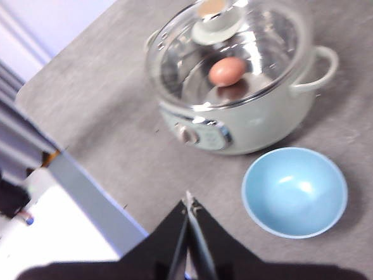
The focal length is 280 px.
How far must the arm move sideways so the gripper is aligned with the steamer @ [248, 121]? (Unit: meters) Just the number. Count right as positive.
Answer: 0.076
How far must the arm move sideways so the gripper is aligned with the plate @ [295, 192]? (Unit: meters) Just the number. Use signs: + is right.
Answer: 0.146
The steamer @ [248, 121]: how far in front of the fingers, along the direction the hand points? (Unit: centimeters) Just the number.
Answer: 23.9
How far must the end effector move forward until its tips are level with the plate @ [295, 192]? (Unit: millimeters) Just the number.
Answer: 229
